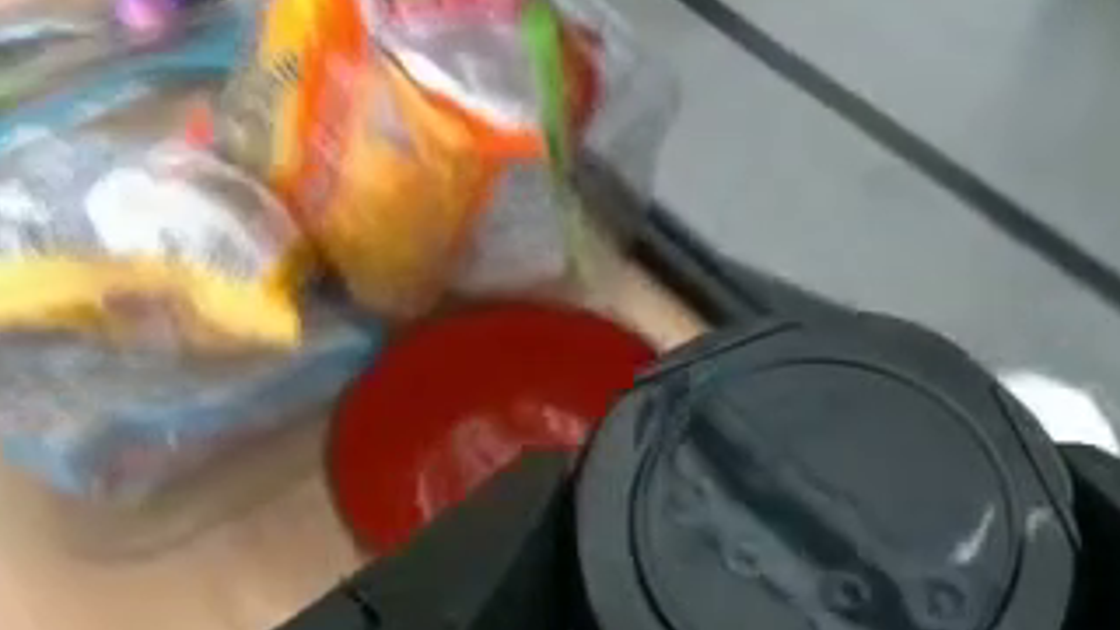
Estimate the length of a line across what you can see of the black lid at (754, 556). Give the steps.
Actual size ≈ 3.9 cm
Edge pixels: (579, 556), (1076, 556)
Size in pixels = 1076 - 579 = 497 px
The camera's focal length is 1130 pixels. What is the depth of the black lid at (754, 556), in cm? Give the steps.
Depth = focal length · actual size / size in pixels = 1130 · 3.9 / 497 = 8.9 cm
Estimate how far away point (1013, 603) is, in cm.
8.5
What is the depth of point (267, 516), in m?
0.384
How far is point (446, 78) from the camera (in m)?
0.377
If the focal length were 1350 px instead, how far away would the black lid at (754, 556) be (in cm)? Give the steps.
Depth = focal length · actual size / size in pixels = 1350 · 3.9 / 497 = 10.6 cm
